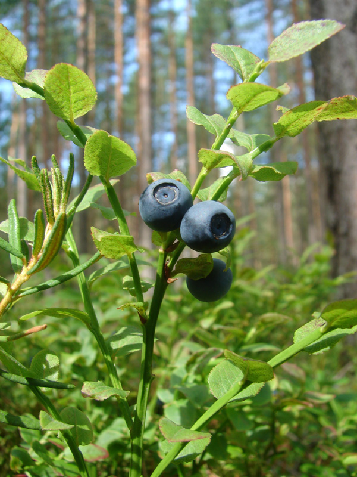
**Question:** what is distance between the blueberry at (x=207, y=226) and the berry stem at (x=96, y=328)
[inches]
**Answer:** roughly 1.1 in

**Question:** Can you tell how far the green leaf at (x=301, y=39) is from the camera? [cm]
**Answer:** Roughly 7.3 cm from the viewpoint.

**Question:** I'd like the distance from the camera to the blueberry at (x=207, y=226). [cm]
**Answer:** 7.3 cm, roughly.

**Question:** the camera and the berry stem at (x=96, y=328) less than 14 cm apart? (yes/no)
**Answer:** yes

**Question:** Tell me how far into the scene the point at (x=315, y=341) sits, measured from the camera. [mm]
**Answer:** Somewhere near 74 mm.

